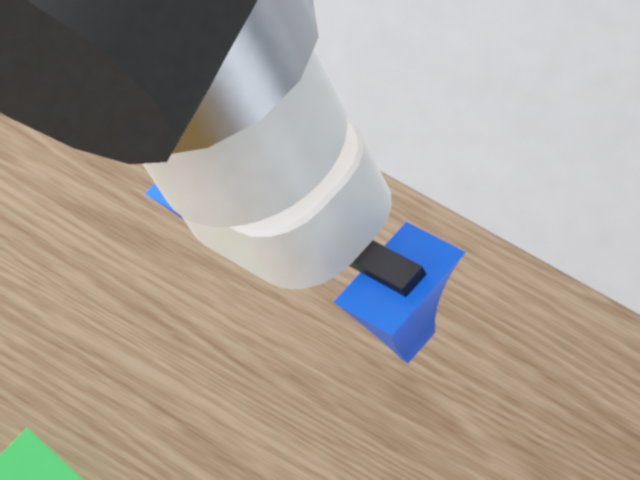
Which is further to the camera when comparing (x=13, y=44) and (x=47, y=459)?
(x=47, y=459)

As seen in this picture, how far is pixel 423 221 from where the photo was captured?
0.993m

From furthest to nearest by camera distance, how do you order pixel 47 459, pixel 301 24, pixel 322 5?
pixel 322 5 > pixel 47 459 > pixel 301 24

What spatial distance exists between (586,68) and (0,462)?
115.8 cm

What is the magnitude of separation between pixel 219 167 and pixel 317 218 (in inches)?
1.65

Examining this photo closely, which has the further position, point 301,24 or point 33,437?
point 33,437

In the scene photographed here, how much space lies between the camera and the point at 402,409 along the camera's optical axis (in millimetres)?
957

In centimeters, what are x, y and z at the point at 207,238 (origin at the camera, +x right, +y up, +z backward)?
(-4.1, 0.1, -64.0)

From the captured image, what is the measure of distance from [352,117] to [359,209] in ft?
4.270

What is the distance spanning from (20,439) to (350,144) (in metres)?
0.371

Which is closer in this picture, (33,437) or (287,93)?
(287,93)

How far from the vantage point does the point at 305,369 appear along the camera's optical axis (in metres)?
0.964

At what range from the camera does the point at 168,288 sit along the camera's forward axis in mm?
979

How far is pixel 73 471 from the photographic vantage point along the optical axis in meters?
0.907

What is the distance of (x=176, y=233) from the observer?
3.246 feet

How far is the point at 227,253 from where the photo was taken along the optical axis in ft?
2.089

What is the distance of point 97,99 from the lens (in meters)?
0.515

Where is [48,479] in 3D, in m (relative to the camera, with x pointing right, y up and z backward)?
(-0.140, -0.123, -0.905)

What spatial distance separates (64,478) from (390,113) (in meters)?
1.057

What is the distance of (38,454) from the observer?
909 millimetres

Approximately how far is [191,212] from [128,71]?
0.410 ft

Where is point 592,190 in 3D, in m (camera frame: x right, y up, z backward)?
(0.292, 0.053, -1.880)

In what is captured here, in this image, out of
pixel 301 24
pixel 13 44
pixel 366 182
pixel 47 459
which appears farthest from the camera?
pixel 47 459
